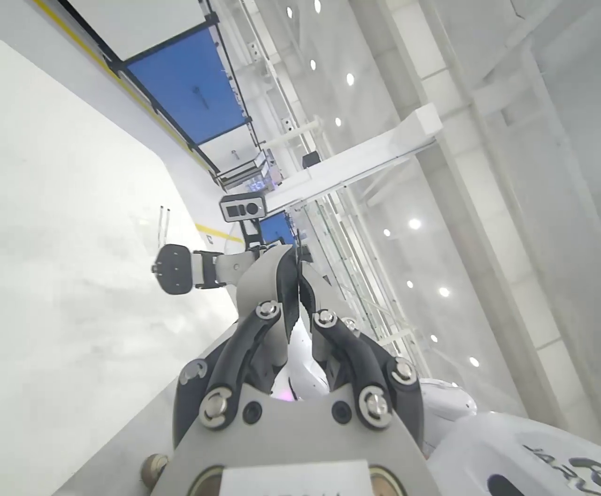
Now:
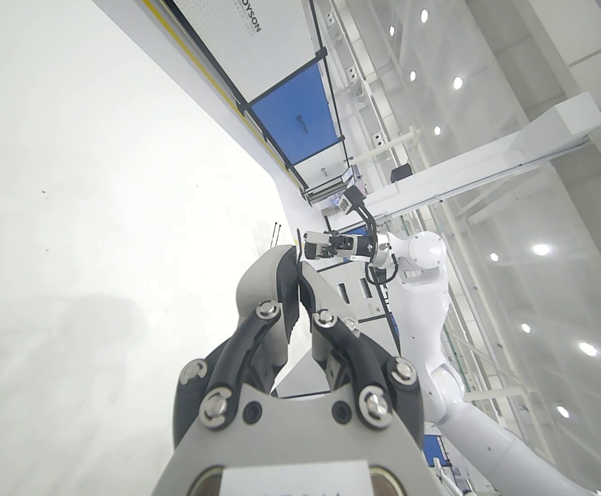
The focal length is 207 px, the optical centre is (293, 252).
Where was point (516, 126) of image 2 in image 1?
[393, 124]
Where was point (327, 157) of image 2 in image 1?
[236, 139]
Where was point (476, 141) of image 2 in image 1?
[367, 134]
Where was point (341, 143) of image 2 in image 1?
[248, 124]
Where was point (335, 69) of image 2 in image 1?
[236, 41]
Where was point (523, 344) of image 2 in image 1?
[408, 296]
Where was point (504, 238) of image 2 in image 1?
[390, 214]
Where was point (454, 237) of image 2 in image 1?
[357, 218]
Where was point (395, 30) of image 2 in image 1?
[292, 12]
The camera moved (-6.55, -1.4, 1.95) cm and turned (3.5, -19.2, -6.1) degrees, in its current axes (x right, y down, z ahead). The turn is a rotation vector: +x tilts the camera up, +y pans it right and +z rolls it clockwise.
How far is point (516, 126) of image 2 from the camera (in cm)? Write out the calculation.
Match in image 1: (393, 124)
Lens distortion: small
Without the rotation = (393, 124) rotated by (-3.5, 19.2, 6.1) degrees = (510, 126)
Disparity in x = 510 - 516 = -6 px, too small to triangulate
Depth ~ 234.8 cm
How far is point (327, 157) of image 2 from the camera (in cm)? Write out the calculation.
Match in image 1: (236, 139)
Lens distortion: small
Without the rotation = (236, 139) rotated by (-3.5, 19.2, 6.1) degrees = (318, 156)
Disparity in x = 318 - 327 = -9 px, too small to triangulate
Depth ~ 289.4 cm
